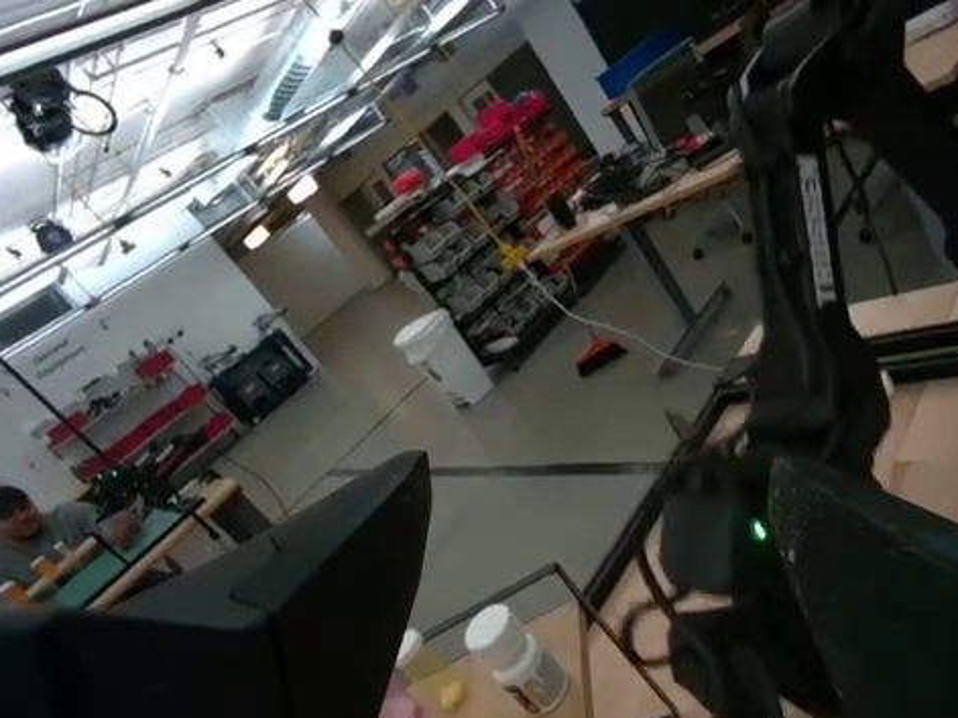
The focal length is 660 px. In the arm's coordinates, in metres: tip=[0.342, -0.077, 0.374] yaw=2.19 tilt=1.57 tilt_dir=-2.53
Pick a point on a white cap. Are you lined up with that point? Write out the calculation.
White cap: at (497, 633)
Spot straight below the gripper: below the image
Offset right in the image ≈ -0.147 m
Offset up in the image ≈ 0.215 m
Image right, in the arm's axes = (cos(yaw), sin(yaw)) = (cos(2.19), sin(2.19)) = (-0.580, 0.814)
Image up, in the arm's axes = (-sin(yaw), cos(yaw)) = (-0.814, -0.580)
Move = offset right * image right + offset up * image up = -0.147 * (-0.580, 0.814) + 0.215 * (-0.814, -0.580) = (-0.090, -0.244) m
Target = tip + move = (0.342, -0.077) + (-0.090, -0.244) = (0.252, -0.321) m
Length of the move = sqrt((-0.090)^2 + (-0.244)^2) = 0.260 m
Lined up (within 0.02 m)? 0.260 >= 0.02, so no
